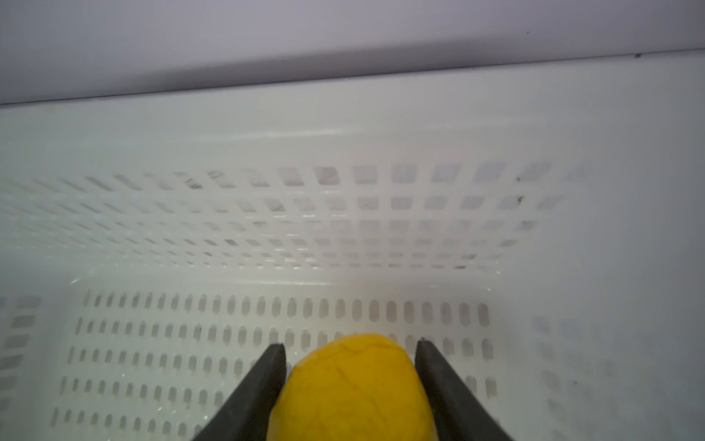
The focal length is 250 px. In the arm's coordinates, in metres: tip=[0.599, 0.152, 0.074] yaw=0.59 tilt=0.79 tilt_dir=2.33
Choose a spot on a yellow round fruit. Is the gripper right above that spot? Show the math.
Yellow round fruit: pixel (353, 394)
Where the gripper would land: (345, 354)
Error right in the picture ~ 0.006 m
Error up in the picture ~ -0.005 m
Picture right, in the arm's axes = (cos(yaw), sin(yaw)) = (cos(0.59), sin(0.59)) = (0.831, 0.556)
Picture up, in the arm's axes = (-sin(yaw), cos(yaw)) = (-0.556, 0.831)
Move = error right * picture right + error up * picture up = 0.006 * (0.831, 0.556) + (-0.005) * (-0.556, 0.831) = (0.008, -0.001) m
Target = tip + move = (0.599, 0.152) + (0.008, -0.001) = (0.607, 0.151) m
Distance to move = sqrt(0.008**2 + (-0.001)**2) = 0.008 m
Lined up (within 0.02 m)? 0.008 < 0.02, so yes
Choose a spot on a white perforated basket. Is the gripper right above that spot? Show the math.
White perforated basket: pixel (478, 210)
Where the gripper would land: (345, 354)
Error right in the picture ~ 0.049 m
Error up in the picture ~ 0.046 m
Picture right, in the arm's axes = (cos(yaw), sin(yaw)) = (cos(0.59), sin(0.59)) = (0.831, 0.556)
Picture up, in the arm's axes = (-sin(yaw), cos(yaw)) = (-0.556, 0.831)
Move = error right * picture right + error up * picture up = 0.049 * (0.831, 0.556) + 0.046 * (-0.556, 0.831) = (0.015, 0.065) m
Target = tip + move = (0.599, 0.152) + (0.015, 0.065) = (0.614, 0.217) m
Distance to move = sqrt(0.015**2 + 0.065**2) = 0.067 m
Lined up (within 0.02 m)? 0.067 >= 0.02, so no
